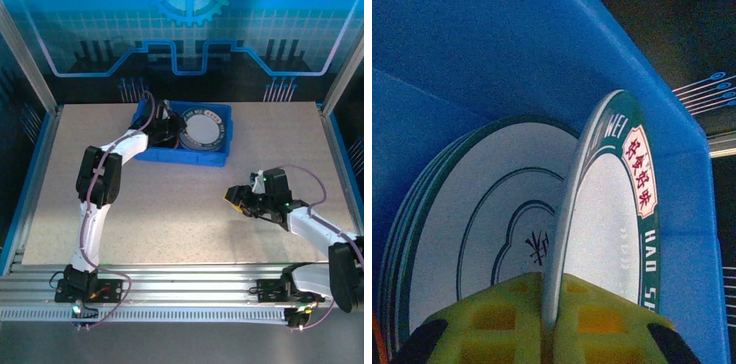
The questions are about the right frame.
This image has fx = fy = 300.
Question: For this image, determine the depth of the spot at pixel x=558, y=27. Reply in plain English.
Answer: That's 10.7 cm.

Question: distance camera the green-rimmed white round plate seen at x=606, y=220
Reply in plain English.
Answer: It's about 17.2 cm away.

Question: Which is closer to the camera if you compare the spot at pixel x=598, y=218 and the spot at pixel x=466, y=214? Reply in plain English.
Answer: the spot at pixel x=466, y=214

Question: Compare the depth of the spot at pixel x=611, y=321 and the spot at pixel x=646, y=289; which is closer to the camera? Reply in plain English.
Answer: The spot at pixel x=611, y=321 is nearer.

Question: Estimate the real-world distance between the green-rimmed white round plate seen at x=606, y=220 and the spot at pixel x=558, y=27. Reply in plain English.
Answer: Somewhere around 10.6 cm.

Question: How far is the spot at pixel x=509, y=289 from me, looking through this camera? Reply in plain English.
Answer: Around 7.7 cm.

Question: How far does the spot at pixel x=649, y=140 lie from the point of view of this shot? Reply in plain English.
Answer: Maybe 18.1 cm.

